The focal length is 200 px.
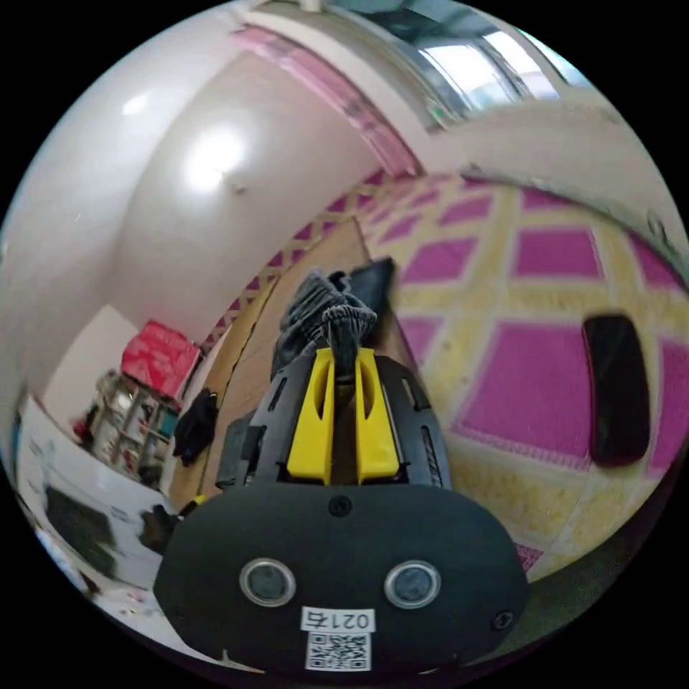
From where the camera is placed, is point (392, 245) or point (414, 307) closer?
point (414, 307)

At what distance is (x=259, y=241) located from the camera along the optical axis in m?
1.807

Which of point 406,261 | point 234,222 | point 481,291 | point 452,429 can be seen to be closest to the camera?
point 452,429

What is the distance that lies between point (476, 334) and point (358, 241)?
911 millimetres

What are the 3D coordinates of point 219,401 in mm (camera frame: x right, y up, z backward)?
(-734, -299, -1015)

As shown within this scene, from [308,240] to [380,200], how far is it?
0.823 meters

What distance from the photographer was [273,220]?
1.681 m

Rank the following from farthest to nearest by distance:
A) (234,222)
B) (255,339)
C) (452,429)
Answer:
(234,222) > (255,339) > (452,429)

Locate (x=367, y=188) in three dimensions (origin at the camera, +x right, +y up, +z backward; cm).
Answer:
(18.1, 145.7, -150.7)

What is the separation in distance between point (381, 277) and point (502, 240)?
1.102ft

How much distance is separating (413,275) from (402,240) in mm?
268

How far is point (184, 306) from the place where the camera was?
222.0 cm

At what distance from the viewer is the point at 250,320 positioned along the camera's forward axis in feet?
5.339

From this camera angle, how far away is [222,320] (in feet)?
7.978

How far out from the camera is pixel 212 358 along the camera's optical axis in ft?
7.032

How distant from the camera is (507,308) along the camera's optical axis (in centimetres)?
28.5

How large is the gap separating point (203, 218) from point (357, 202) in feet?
5.206

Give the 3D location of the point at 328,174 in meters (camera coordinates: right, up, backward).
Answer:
(-0.174, 1.555, -1.421)

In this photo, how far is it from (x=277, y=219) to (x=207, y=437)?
189.8cm

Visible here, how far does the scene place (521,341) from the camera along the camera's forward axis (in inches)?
9.55

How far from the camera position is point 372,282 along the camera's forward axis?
1.802 feet

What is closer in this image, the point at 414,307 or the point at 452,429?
the point at 452,429

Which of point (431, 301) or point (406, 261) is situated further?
point (406, 261)
